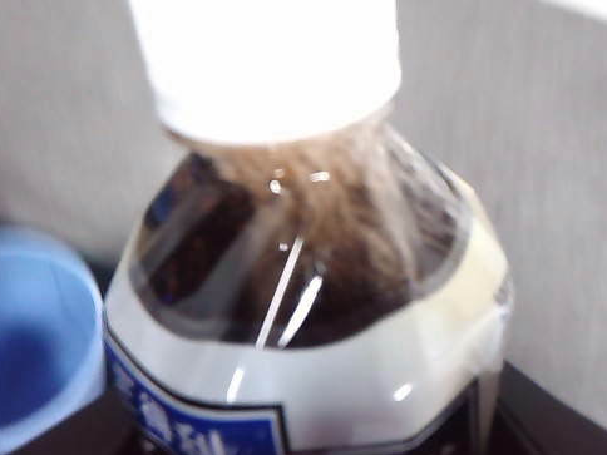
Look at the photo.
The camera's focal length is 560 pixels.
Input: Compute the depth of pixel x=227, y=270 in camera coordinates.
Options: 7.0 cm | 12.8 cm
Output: 7.0 cm
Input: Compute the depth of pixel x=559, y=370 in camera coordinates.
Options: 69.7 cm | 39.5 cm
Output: 39.5 cm
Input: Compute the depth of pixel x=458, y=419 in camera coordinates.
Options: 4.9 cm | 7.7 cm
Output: 7.7 cm
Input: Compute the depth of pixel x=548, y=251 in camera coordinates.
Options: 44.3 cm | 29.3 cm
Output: 44.3 cm
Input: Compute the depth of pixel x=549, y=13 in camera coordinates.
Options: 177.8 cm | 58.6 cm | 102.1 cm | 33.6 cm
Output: 58.6 cm
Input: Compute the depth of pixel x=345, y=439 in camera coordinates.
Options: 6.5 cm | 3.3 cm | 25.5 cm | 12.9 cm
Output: 6.5 cm
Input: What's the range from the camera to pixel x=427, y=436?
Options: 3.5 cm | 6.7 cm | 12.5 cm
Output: 6.7 cm
